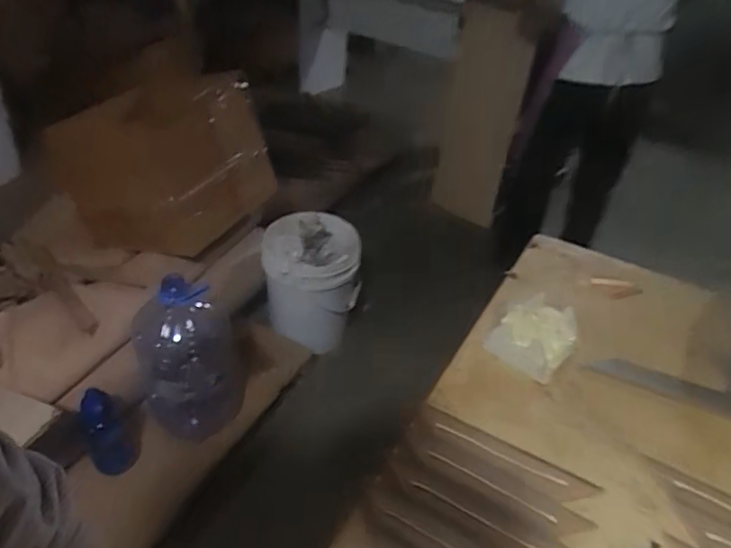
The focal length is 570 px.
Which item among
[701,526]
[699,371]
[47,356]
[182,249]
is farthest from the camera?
[182,249]

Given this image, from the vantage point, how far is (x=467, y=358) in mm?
810

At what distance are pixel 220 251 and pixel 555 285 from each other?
1230 mm

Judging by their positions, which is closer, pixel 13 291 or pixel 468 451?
pixel 468 451

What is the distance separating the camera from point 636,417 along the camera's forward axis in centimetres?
76.5

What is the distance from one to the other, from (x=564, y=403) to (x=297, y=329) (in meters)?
1.23

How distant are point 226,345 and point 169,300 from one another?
0.824 feet

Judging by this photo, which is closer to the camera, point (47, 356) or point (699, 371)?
point (699, 371)

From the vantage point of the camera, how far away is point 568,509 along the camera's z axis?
652mm

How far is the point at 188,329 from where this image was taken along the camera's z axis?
1.35m

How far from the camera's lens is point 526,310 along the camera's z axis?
2.830 feet

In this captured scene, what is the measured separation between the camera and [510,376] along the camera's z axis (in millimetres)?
795

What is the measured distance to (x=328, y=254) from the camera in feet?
5.72

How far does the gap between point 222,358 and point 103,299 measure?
365mm

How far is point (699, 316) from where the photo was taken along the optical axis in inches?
36.21

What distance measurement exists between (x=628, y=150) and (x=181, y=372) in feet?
6.50

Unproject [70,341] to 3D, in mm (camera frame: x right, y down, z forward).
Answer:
(-751, 172, 1388)

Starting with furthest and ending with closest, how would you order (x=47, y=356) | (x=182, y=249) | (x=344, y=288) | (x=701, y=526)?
(x=344, y=288) → (x=182, y=249) → (x=47, y=356) → (x=701, y=526)

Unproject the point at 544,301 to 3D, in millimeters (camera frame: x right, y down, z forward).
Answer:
(259, 41, 864)

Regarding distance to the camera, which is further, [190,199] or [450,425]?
[190,199]

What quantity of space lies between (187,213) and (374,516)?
1.03 m

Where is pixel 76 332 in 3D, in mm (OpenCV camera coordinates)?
(-743, 151, 1404)

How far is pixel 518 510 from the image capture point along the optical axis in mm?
638
